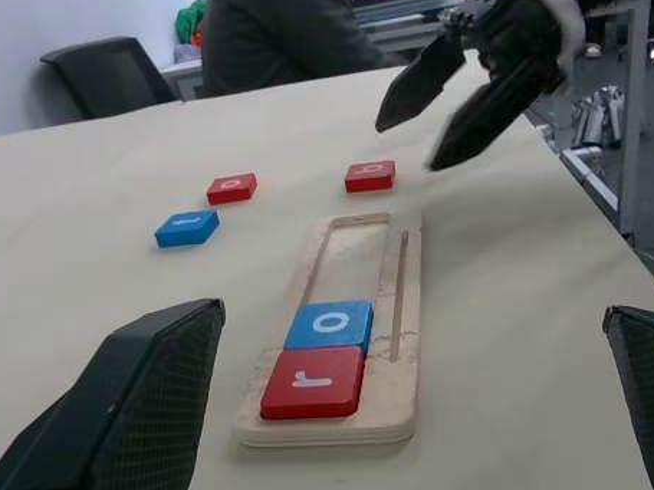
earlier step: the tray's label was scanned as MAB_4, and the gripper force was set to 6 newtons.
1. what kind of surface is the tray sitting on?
a pale tabletop
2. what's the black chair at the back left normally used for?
sitting on
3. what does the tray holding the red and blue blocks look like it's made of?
it looks like it's made of light-coloured wood.
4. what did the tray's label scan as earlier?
the tray's label scanned as MAB_4.
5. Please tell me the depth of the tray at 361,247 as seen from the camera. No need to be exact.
around 319 mm
